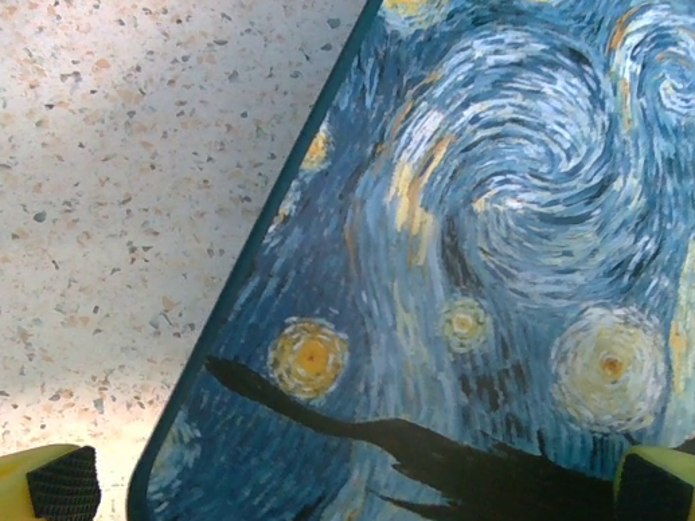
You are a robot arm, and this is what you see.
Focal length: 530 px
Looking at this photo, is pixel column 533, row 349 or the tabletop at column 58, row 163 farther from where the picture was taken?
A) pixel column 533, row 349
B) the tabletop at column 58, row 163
B

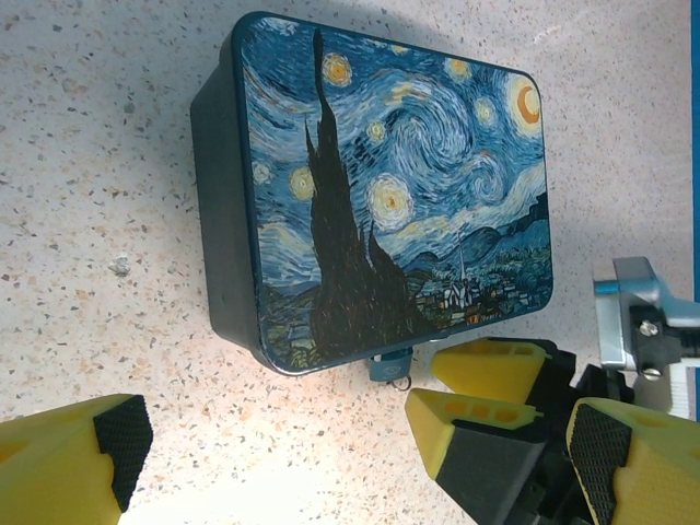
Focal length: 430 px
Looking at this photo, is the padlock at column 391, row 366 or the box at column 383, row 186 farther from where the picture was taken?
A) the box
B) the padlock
B

